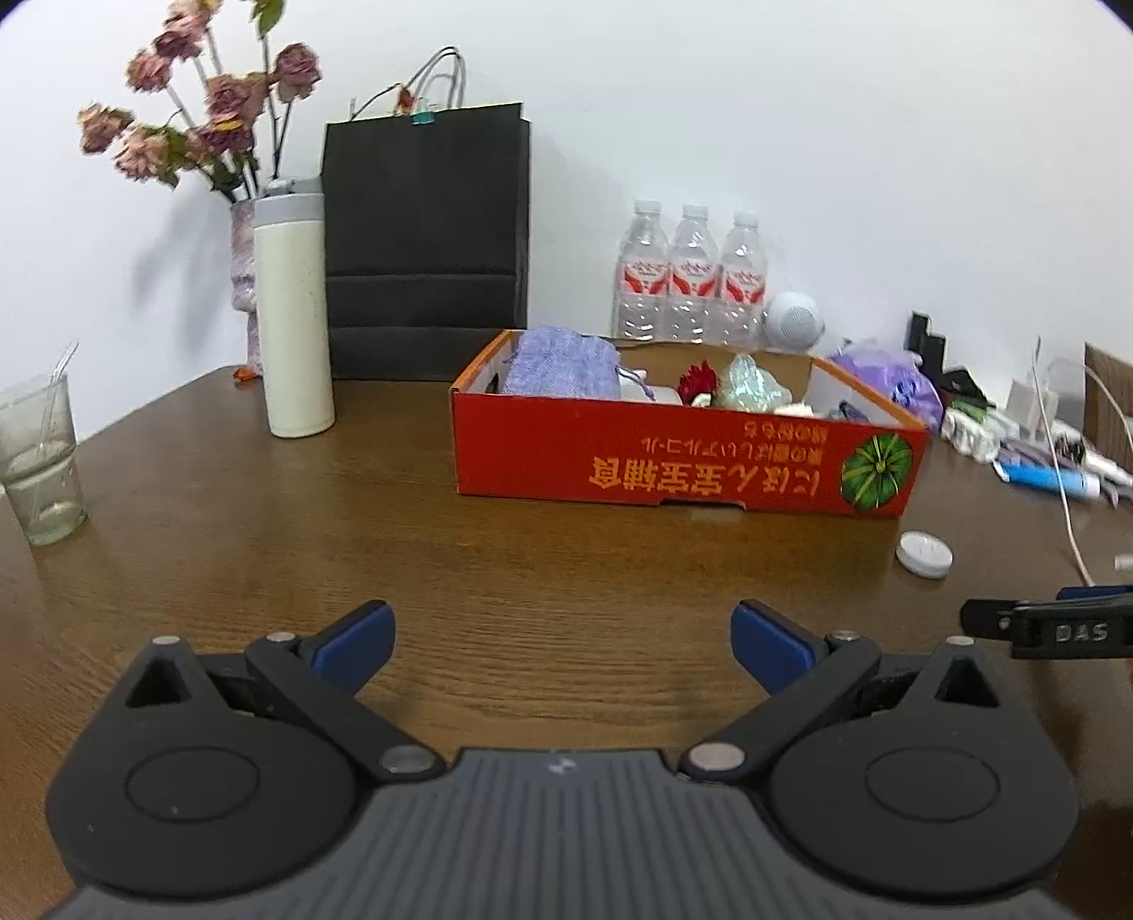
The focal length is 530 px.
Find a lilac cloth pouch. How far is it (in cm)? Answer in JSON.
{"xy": [552, 362], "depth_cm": 39.6}
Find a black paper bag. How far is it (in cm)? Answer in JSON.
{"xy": [426, 199], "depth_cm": 51.7}
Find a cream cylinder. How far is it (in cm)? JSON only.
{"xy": [289, 221], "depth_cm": 34.6}
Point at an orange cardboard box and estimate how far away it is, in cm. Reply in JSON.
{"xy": [517, 445], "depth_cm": 32.1}
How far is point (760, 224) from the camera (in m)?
0.611
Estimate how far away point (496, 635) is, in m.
0.224
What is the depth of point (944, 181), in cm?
54.9
